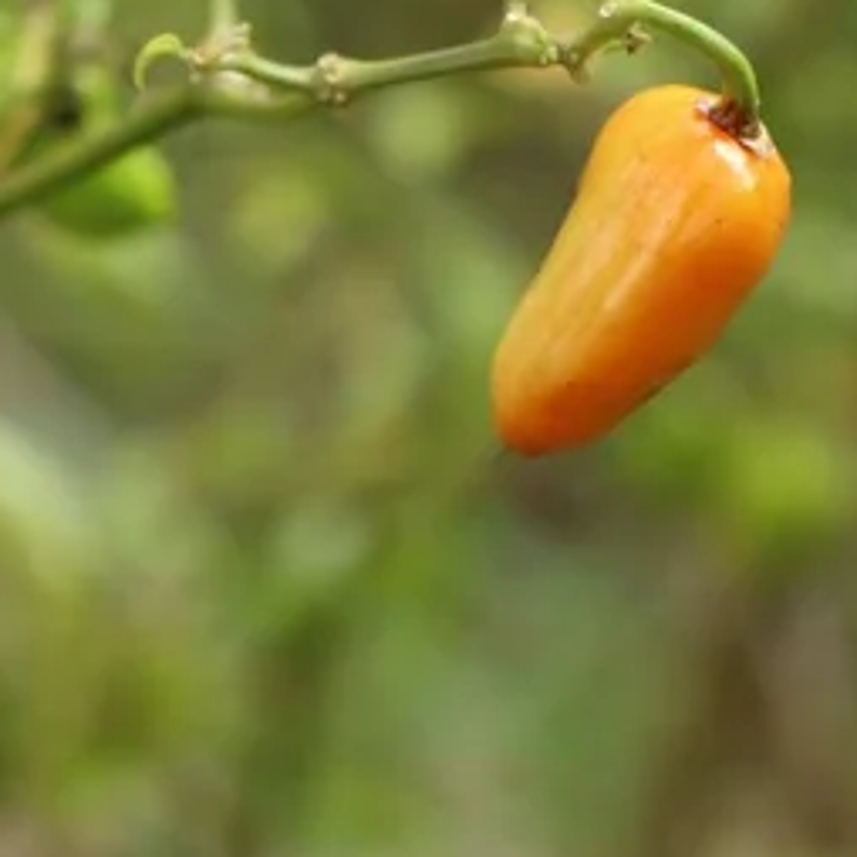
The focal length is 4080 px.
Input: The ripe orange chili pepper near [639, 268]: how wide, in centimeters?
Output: 1.3 centimeters
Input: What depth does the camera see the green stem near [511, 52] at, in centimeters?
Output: 28.5 centimeters
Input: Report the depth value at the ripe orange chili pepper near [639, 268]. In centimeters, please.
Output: 28.4 centimeters
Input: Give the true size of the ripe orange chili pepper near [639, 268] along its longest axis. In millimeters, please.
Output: 28 millimeters
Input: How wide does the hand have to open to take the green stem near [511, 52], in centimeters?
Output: 0.3 centimeters
